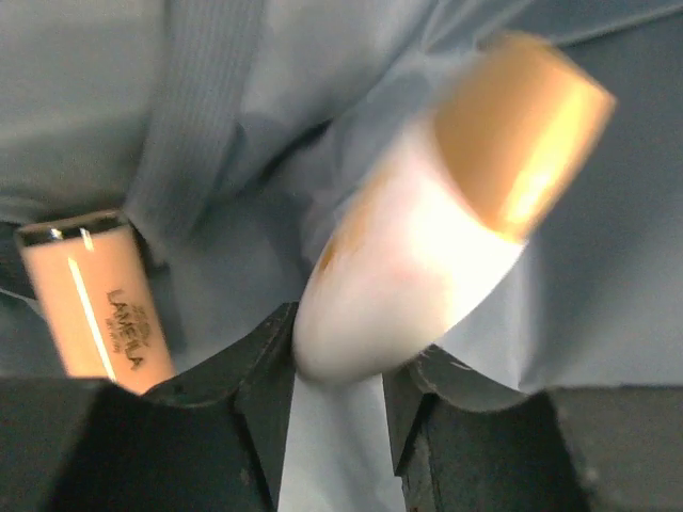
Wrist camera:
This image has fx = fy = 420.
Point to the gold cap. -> column 518, row 128
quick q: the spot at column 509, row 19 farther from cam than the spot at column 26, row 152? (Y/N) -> Y
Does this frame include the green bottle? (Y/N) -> N
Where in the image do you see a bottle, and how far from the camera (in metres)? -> column 406, row 267, 0.080 meters
